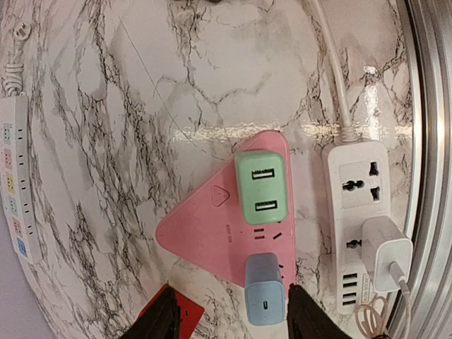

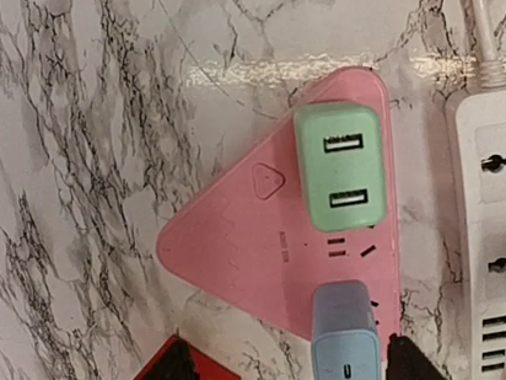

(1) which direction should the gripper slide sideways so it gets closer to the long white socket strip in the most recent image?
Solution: Right.
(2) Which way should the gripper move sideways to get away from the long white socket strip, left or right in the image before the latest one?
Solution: Left.
